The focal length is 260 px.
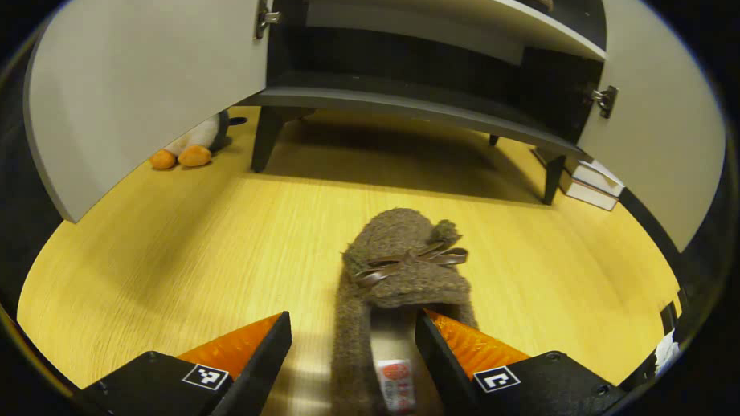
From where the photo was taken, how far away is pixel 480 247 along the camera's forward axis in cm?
27.3

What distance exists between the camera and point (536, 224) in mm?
329

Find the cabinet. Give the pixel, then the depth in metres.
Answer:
(414, 52), 0.424 metres

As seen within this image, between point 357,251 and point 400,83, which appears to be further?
point 400,83

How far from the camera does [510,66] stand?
17.22 inches

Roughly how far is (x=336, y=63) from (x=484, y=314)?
517 millimetres

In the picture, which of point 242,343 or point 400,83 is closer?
point 242,343

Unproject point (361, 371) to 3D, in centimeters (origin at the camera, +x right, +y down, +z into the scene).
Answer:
(-0.4, 10.2, 11.4)

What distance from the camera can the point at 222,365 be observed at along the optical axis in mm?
76

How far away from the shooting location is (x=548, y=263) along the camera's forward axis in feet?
0.867

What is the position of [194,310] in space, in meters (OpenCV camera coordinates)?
(-0.140, 0.093, 0.154)

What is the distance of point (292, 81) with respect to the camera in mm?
308

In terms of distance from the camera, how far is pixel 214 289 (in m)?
0.177

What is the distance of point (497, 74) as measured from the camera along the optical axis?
453 millimetres

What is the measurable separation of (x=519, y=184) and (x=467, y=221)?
0.210 meters

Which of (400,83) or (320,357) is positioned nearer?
(320,357)

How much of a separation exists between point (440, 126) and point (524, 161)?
234mm

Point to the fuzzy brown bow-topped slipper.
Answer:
[391, 332]

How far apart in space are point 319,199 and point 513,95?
1.731 ft
